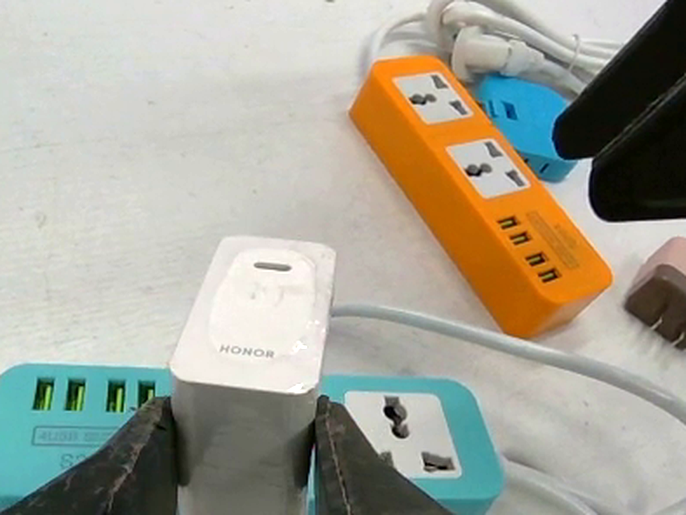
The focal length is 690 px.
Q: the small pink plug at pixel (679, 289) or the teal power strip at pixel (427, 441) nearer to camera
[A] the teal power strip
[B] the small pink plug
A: A
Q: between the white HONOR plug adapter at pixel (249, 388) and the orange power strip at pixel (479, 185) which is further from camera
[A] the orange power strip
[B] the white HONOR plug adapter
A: A
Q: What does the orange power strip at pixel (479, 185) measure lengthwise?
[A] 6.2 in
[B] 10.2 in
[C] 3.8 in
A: A
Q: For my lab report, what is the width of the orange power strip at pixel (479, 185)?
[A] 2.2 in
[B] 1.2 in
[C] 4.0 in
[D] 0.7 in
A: A
